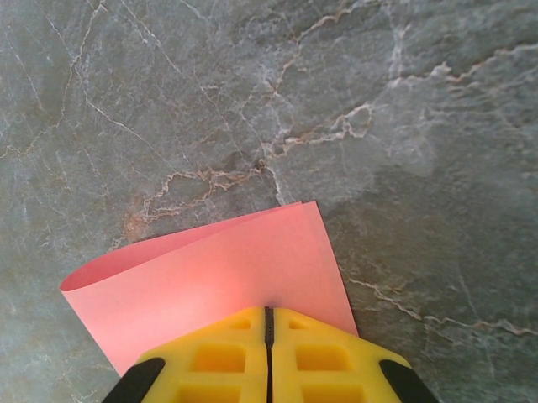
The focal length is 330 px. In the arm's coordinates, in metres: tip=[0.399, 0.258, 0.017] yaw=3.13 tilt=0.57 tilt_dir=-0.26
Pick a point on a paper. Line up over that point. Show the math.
Paper: at (155, 290)
Going straight down, the gripper lands at: (273, 322)
Offset right in the picture ≈ -0.037 m
Offset up in the picture ≈ 0.004 m
Picture right, in the arm's axes = (cos(yaw), sin(yaw)) = (cos(3.13), sin(3.13)) = (-1.000, 0.012)
Picture up, in the arm's axes = (-sin(yaw), cos(yaw)) = (-0.012, -1.000)
Move = offset right * picture right + offset up * picture up = -0.037 * (-1.000, 0.012) + 0.004 * (-0.012, -1.000) = (0.037, -0.004) m
Goal = tip + move = (0.399, 0.258) + (0.037, -0.004) = (0.436, 0.254) m
Length of the move = sqrt(0.037^2 + (-0.004)^2) = 0.037 m
Already lined up (within 0.02 m)? 0.037 >= 0.02, so no
